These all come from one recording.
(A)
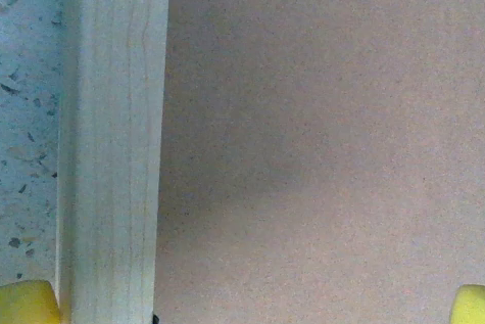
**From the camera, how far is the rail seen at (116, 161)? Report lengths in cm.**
8.4

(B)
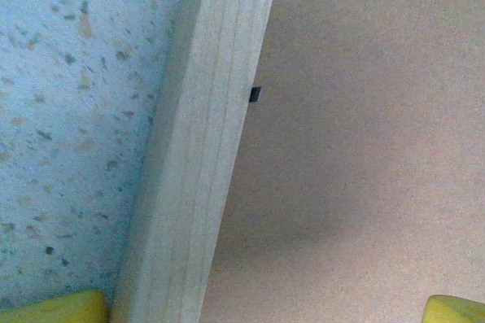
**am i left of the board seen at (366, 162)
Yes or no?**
yes

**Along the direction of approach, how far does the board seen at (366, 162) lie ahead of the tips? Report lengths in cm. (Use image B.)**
6.6

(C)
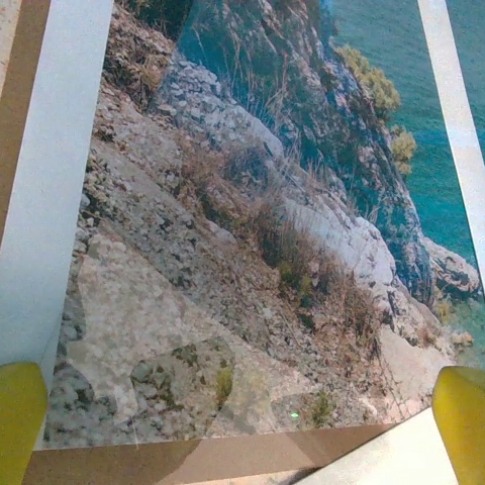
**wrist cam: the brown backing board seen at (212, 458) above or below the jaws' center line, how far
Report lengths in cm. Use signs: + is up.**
-3.6

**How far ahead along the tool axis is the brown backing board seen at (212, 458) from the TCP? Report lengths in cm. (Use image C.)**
0.6

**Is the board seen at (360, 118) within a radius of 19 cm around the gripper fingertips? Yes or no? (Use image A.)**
yes

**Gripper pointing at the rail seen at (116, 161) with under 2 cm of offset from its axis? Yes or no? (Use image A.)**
no

